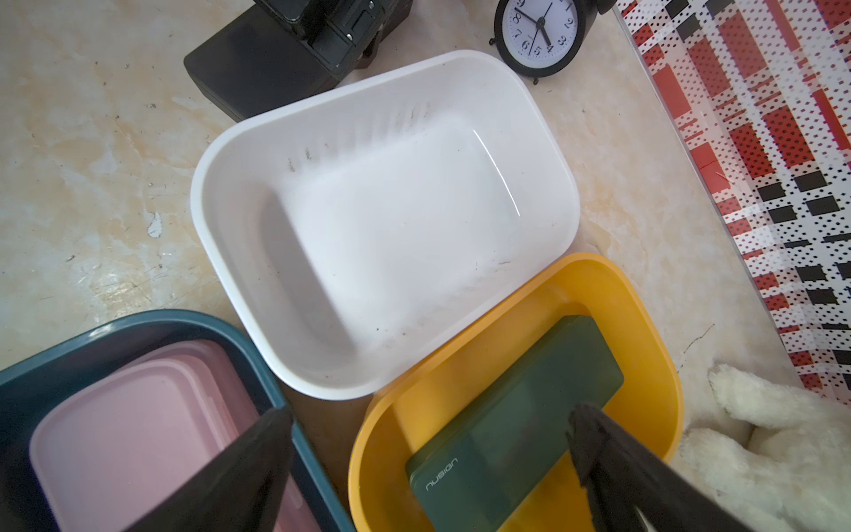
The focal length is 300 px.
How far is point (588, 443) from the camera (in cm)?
8.6
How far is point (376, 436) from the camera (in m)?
0.22
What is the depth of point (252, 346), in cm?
15.4
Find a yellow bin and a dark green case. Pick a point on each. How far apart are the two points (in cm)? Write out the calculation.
Yellow bin: at (459, 369), depth ~ 25.0 cm
Dark green case: at (515, 424), depth ~ 23.2 cm
Offset in the image plane ~ 5.3 cm
Depth offset = 25.0 - 23.2 = 1.8 cm
Distance = sqrt(offset in the image plane**2 + depth offset**2) = sqrt(5.3**2 + 1.8**2) = 5.6 cm
